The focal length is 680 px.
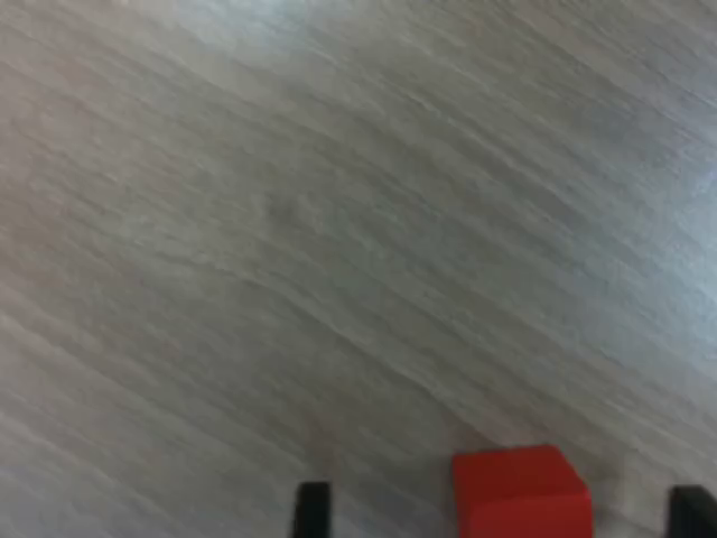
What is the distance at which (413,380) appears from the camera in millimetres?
163

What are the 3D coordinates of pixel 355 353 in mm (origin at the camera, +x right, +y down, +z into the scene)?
(0, 20, 162)

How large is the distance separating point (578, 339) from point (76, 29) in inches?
5.25

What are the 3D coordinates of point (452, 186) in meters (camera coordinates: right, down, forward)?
(0.022, -0.019, 0.157)

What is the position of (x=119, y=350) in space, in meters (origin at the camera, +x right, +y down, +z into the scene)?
(-0.056, 0.019, 0.161)

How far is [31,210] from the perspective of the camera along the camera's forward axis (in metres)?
0.157

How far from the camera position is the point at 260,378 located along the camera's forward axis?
16.2cm

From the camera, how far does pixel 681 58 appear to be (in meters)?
0.154

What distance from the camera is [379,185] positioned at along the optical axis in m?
0.157

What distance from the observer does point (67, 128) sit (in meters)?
0.155

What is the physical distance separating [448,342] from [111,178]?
8.6cm

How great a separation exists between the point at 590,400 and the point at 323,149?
8.7cm

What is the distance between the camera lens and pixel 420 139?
15.6cm

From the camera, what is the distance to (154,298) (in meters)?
0.160

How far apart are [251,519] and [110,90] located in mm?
105

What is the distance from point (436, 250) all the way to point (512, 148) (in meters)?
0.029

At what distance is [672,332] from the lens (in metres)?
0.162
